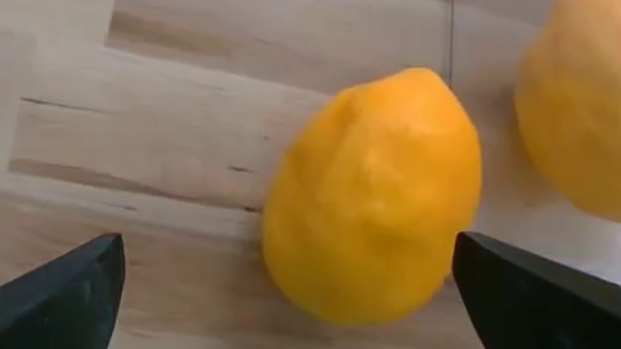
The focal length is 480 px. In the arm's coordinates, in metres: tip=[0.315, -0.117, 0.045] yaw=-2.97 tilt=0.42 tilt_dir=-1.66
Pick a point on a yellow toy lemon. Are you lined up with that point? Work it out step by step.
Yellow toy lemon: at (377, 183)
Spot straight below the gripper: (280, 243)
Offset right in the image ≈ 0.022 m
Offset up in the image ≈ 0.017 m
Image right, in the arm's axes = (cos(yaw), sin(yaw)) = (cos(-2.97), sin(-2.97)) = (-0.985, -0.171)
Image up, in the arm's axes = (-sin(yaw), cos(yaw)) = (0.171, -0.985)
Move = offset right × image right + offset up × image up = 0.022 × (-0.985, -0.171) + 0.017 × (0.171, -0.985) = (-0.019, -0.021) m
Goal = tip + move = (0.315, -0.117) + (-0.019, -0.021) = (0.296, -0.138) m
Distance to move = √((-0.019)² + (-0.021)²) = 0.028 m
Lined up (within 0.02 m)? 0.028 ≥ 0.02, so no
